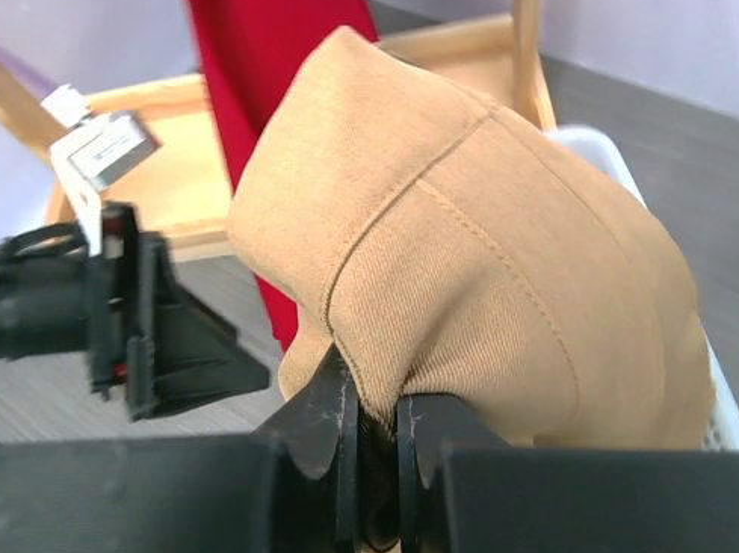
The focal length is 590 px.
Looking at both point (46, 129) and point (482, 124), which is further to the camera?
point (46, 129)

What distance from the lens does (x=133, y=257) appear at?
31.8cm

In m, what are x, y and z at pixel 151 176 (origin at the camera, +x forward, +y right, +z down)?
(0.736, -0.266, -0.123)

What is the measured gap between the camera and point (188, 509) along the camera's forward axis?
0.035 metres

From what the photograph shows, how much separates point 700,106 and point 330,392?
67.8 cm

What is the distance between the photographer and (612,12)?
2.017 feet

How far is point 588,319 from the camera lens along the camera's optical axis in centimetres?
12.0

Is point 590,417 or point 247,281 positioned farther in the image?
point 247,281

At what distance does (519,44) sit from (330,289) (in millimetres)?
514

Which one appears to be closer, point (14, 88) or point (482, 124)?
point (482, 124)

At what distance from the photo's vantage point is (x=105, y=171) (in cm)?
30.4

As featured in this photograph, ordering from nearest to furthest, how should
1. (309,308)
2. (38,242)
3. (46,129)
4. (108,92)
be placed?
(309,308), (38,242), (46,129), (108,92)

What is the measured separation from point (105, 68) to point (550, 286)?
827mm

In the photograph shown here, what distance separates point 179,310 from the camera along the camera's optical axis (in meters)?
0.325

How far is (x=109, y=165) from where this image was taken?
30.4 cm

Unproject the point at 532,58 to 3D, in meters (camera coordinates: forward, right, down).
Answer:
(0.563, 0.158, -0.211)

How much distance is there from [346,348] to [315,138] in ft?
0.138

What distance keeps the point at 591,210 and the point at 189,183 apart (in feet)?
2.148

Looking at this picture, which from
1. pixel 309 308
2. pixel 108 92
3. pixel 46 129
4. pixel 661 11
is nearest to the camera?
pixel 309 308

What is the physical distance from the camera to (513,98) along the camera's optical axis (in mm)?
678

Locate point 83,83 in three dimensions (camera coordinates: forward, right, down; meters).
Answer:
(0.781, -0.371, -0.250)

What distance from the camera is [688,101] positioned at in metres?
0.636

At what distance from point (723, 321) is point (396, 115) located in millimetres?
517
